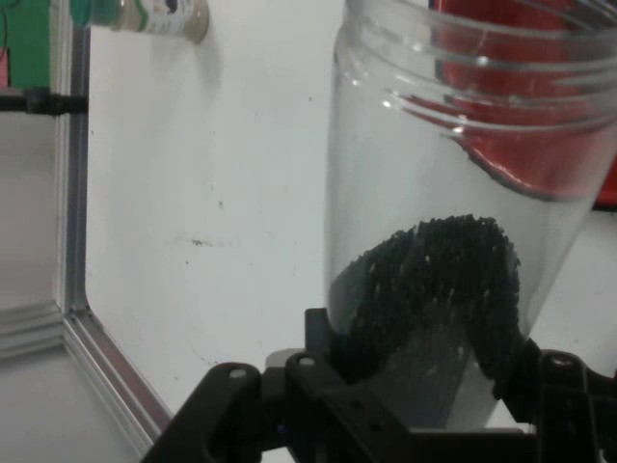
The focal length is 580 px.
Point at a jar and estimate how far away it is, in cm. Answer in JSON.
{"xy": [185, 18], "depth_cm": 47.5}
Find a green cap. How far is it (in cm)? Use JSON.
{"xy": [84, 16], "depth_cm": 43.3}
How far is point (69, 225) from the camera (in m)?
0.96
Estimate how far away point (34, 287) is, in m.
1.17
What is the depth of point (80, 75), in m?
0.88
